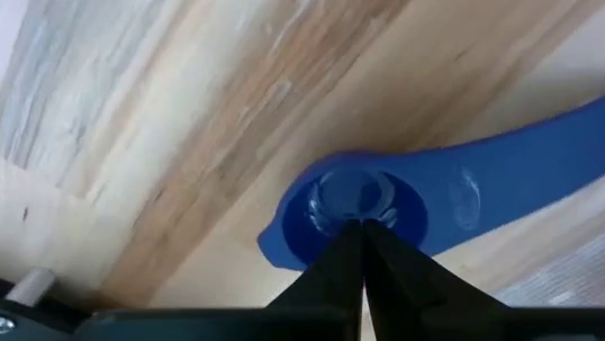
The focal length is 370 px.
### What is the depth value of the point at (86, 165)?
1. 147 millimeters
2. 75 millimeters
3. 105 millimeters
1. 147 millimeters

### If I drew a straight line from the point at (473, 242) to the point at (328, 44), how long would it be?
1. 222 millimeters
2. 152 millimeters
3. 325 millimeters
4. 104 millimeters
4. 104 millimeters

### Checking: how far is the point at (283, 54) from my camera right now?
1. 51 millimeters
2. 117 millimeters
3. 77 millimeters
2. 117 millimeters

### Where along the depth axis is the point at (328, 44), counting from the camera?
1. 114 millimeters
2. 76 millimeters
1. 114 millimeters

